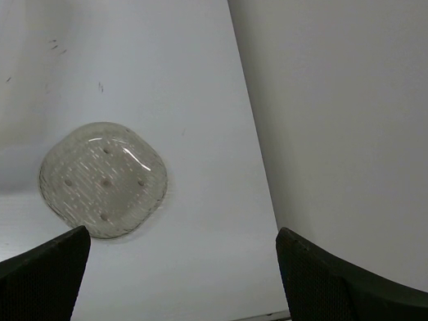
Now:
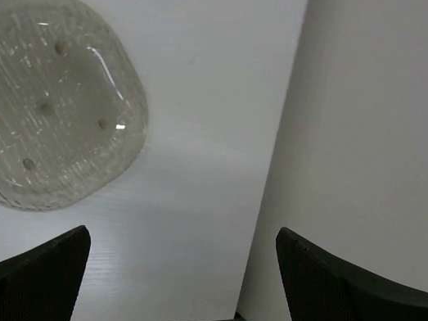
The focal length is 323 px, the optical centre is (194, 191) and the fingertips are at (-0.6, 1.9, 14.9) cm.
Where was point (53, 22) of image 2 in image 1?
[100, 138]
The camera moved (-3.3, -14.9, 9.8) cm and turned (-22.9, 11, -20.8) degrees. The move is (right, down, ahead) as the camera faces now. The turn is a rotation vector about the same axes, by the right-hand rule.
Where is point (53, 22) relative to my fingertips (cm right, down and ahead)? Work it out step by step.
Match in image 1: (100, 138)
Lens distortion: small
Without the rotation = (100, 138) rotated by (22.9, -11, 20.8) degrees = (62, -77)
Shift in y = -77 - 22 = -99 px
Pixels from centre = -77 - 191 = -268 px
Depth = (focal length × move down - pixels from centre × move ahead) / shift = (323 × (-14.9) - (-268) × 9.8) / (-99) = (-4812.7 - (-2626.4)) / (-99) = -2186.3 / (-99) = 22.1 cm
Right of the camera ≈ -9.8 cm
Down from the camera ≈ -11.8 cm
From the fingertips = (right, down, depth) - fingertips = (-9.8, -11.8, 22.1) - (-0.6, 1.9, 14.9) = (-9.2, -13.7, 7.2) cm
Is that point where the fingertips would close? no
